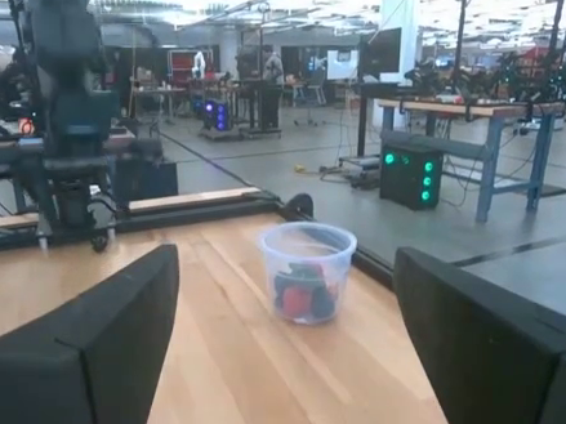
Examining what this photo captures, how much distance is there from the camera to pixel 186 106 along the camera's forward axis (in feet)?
16.850

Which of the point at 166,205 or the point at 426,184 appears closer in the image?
the point at 166,205

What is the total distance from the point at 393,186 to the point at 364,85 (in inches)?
34.74

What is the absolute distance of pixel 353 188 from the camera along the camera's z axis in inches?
151.45

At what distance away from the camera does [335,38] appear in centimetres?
500.5

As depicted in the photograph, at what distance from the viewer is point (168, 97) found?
5086mm

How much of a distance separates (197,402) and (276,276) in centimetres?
15.1

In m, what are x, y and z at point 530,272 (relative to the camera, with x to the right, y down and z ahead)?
(1.344, 0.329, 2.429)

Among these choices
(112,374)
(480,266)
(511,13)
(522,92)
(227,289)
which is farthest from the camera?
(511,13)

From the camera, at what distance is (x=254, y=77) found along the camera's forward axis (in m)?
5.116

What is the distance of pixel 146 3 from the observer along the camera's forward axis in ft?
15.630

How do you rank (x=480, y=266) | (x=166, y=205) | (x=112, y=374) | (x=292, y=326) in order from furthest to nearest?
(x=480, y=266) > (x=166, y=205) > (x=292, y=326) > (x=112, y=374)

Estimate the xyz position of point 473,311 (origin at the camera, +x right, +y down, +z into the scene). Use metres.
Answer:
(0.034, 0.018, 0.080)

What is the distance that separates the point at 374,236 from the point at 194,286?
2444mm

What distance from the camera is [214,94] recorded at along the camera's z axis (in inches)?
202.61

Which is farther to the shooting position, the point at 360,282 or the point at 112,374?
the point at 360,282

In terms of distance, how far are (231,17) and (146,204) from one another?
4.708 metres

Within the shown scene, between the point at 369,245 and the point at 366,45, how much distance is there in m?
1.817

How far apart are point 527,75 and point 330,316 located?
11.424 ft

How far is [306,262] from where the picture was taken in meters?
0.419

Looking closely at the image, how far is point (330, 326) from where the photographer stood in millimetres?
450

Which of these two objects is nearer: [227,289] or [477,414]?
[477,414]

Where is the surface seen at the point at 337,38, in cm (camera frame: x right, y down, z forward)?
(63.2, -206.5, 500.4)
